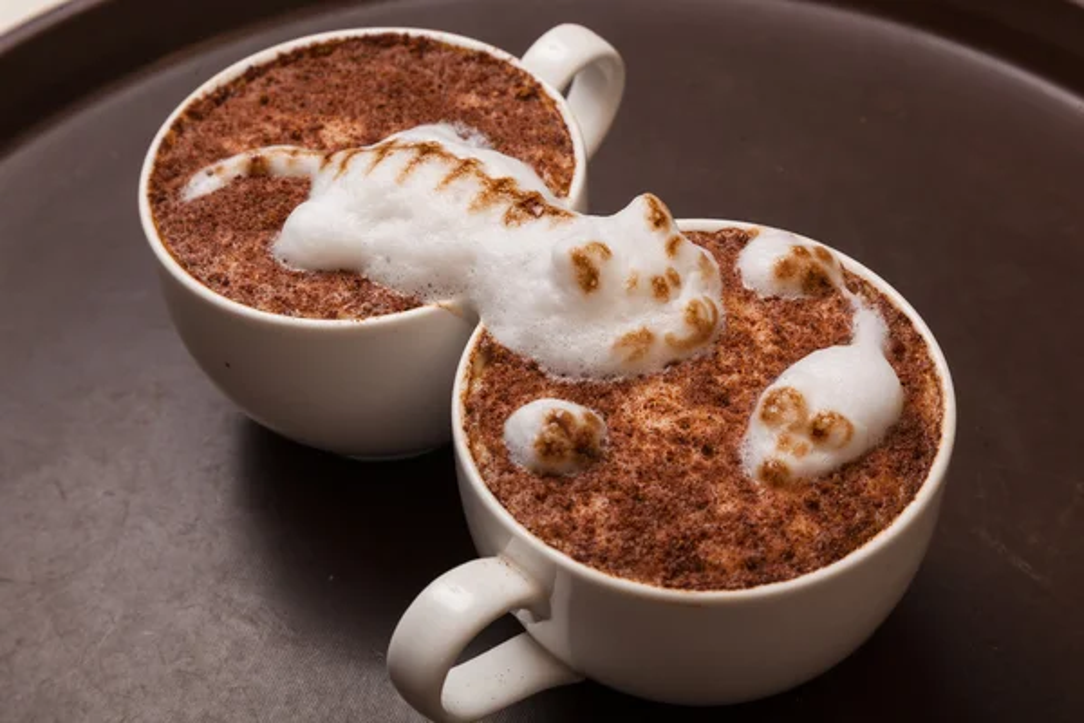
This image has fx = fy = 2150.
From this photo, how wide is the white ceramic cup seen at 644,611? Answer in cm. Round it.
11 cm
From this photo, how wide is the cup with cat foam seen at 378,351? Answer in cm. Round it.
12 cm
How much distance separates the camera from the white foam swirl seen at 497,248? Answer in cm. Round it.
49 cm
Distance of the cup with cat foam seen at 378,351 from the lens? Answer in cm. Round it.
48 cm
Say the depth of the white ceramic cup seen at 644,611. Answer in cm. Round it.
42 cm
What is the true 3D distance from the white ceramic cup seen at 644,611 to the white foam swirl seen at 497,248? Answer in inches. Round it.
4 in
